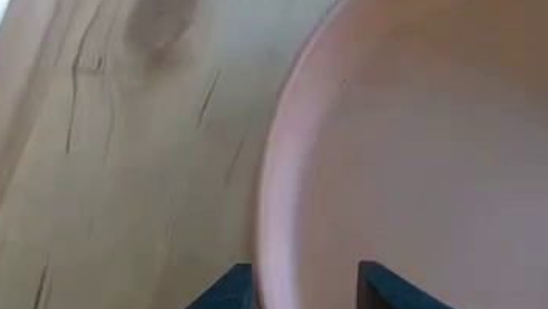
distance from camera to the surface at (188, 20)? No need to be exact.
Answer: Maybe 15 cm.
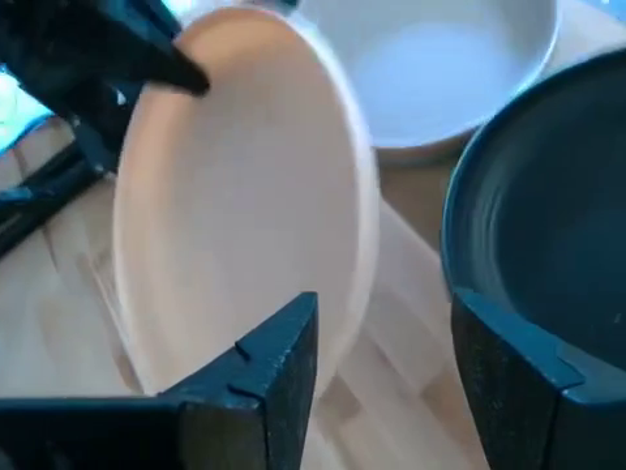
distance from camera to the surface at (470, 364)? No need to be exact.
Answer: Maybe 9 cm.
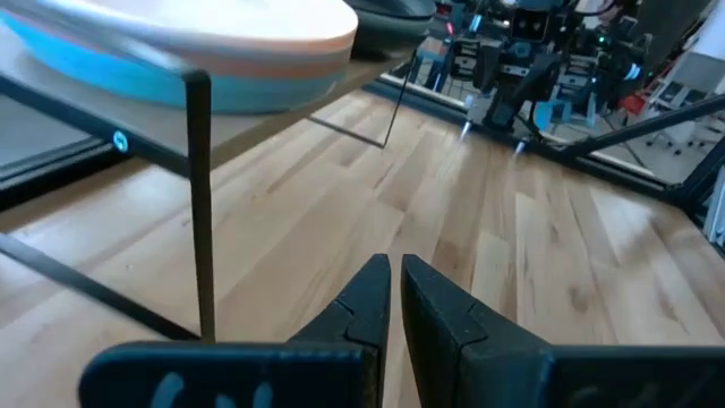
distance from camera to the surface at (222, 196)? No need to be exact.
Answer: Maybe 36 cm.
